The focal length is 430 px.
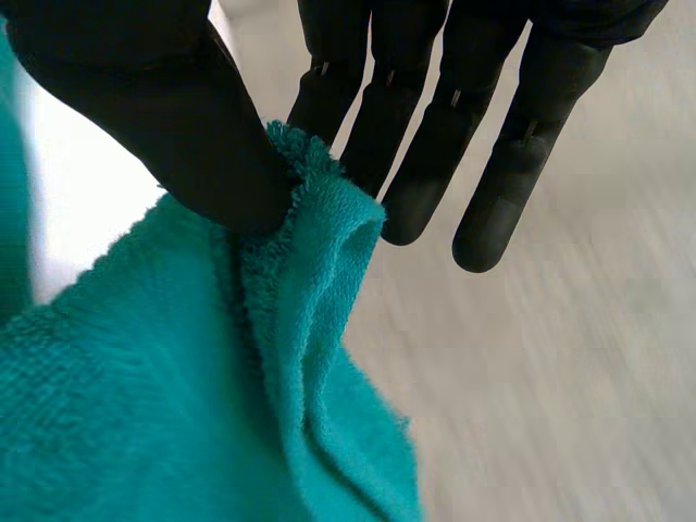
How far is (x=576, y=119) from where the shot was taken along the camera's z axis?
1.889 feet

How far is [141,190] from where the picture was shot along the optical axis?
0.382m

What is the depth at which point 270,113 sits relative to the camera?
716 mm
